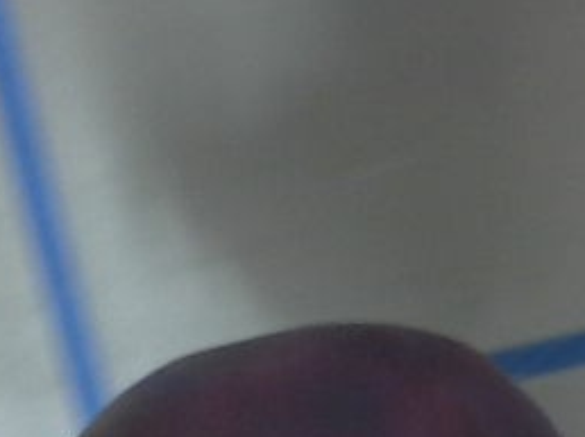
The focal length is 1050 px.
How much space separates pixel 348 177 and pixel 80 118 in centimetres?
7.6

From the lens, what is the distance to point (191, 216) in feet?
0.973

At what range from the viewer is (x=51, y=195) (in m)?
0.293

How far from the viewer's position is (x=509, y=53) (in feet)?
0.968

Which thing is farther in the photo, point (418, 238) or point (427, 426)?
point (418, 238)

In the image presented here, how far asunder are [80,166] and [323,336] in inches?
6.23

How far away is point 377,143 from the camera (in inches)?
11.68

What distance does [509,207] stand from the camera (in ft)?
0.989

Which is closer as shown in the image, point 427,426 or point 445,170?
point 427,426

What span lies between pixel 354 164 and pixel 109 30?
0.077 meters

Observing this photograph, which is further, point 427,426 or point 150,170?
point 150,170

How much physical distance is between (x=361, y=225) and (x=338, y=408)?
0.165 metres

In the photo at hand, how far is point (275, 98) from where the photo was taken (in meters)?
0.293

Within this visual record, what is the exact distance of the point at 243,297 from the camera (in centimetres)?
30.1

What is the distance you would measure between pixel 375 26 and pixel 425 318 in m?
0.084

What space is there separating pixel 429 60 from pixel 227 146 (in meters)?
0.060

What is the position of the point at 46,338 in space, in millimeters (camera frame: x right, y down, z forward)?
(-71, 35, 300)

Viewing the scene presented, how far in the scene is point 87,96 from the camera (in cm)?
29.0

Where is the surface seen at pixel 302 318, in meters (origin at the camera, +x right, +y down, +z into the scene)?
(0.003, 0.029, 0.303)

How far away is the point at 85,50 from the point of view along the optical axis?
11.33 inches

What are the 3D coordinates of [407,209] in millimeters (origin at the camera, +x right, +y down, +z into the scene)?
(32, -2, 300)
